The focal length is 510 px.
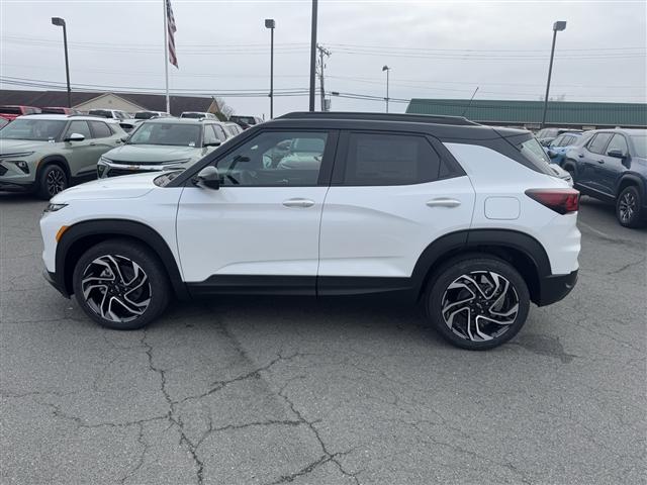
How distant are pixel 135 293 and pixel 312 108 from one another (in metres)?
12.3

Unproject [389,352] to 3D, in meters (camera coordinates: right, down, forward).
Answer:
(0.52, 0.87, 4.01)

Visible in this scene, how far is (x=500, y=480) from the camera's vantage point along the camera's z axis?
2.61 meters

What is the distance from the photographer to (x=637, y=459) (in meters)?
2.80

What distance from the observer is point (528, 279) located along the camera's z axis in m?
4.11

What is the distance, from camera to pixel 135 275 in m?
4.15

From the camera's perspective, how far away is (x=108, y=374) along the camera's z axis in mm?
3570

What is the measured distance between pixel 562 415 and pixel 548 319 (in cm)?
172

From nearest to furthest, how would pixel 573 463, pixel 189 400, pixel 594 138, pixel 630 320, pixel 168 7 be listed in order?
pixel 573 463, pixel 189 400, pixel 630 320, pixel 594 138, pixel 168 7

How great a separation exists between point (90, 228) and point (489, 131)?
10.8 ft

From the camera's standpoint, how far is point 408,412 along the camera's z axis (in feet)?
10.5

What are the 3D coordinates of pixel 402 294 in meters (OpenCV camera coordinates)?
(0.63, 0.42, 4.05)

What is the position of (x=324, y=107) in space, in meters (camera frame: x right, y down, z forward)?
(0.03, -7.08, 26.61)

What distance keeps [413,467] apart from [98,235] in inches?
120

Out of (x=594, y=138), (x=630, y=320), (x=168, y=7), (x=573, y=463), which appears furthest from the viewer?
(x=168, y=7)

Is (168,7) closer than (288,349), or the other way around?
(288,349)

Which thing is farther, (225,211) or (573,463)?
(225,211)

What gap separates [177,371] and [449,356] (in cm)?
206

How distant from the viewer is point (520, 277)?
3.94 m

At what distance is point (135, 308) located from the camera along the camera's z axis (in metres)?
4.23

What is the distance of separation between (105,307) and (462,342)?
2940mm

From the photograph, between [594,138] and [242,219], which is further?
[594,138]

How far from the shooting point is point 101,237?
421cm
